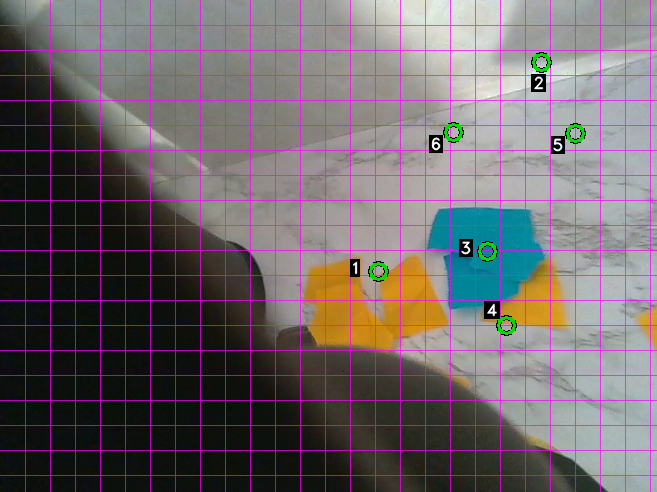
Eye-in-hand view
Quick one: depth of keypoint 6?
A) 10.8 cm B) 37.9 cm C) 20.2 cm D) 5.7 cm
B)

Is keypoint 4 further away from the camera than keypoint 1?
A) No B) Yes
A)

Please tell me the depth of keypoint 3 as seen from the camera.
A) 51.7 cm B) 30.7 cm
B)

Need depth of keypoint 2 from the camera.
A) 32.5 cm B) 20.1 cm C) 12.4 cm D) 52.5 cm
A)

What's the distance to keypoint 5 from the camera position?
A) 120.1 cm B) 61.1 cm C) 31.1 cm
C)

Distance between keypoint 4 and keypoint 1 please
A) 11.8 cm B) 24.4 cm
A)

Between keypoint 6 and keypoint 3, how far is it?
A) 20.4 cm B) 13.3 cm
B)

